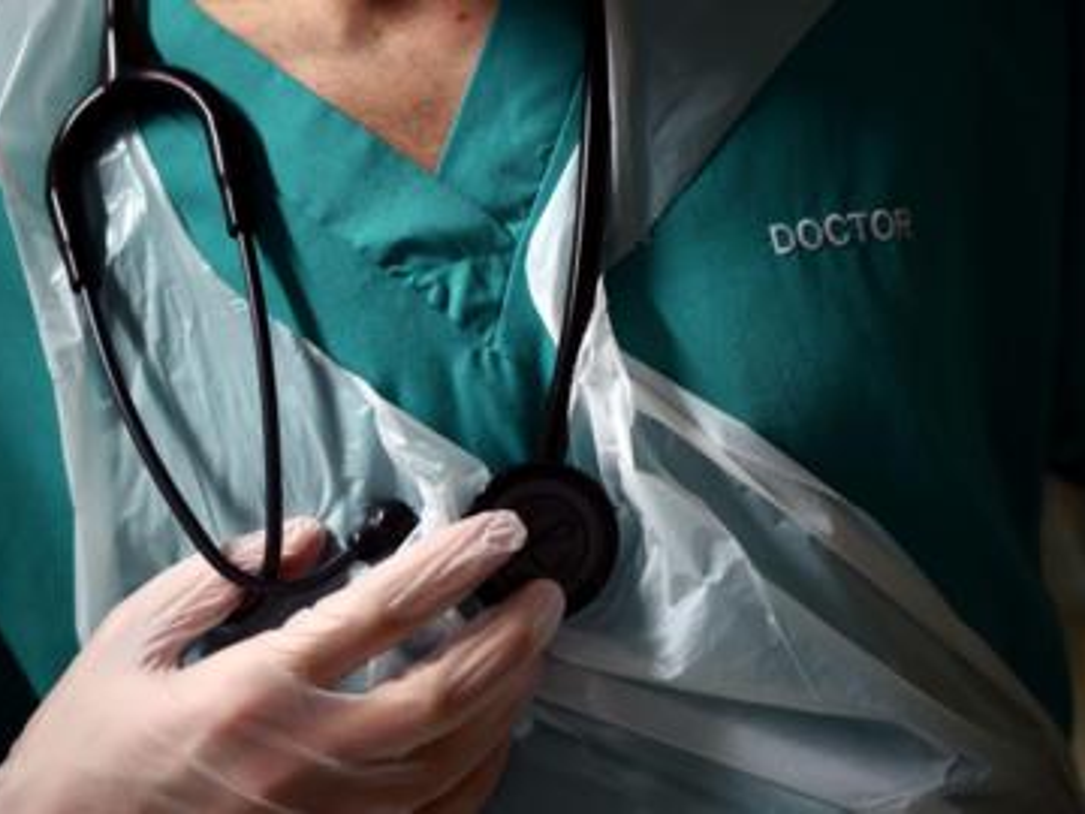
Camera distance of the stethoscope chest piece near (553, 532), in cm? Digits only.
72.5

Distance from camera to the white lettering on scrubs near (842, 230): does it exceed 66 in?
no

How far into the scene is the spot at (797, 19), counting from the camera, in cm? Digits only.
76.4

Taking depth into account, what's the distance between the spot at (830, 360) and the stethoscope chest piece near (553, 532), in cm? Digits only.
10.3

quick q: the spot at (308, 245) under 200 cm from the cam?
yes

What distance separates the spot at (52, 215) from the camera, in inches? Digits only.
29.7

